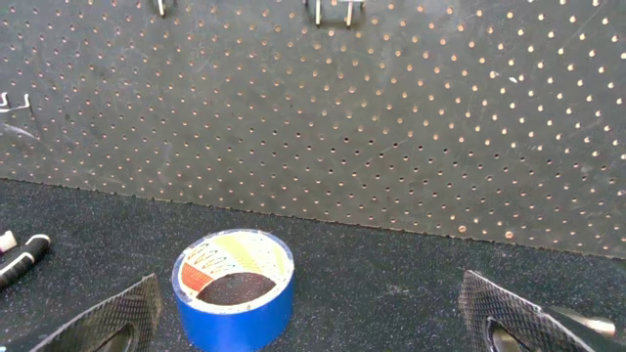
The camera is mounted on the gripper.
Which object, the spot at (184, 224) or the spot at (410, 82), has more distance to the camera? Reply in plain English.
The spot at (184, 224) is the farther one.
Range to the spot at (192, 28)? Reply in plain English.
Depth: 31.4 centimeters.
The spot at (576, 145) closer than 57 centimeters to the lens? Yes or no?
yes
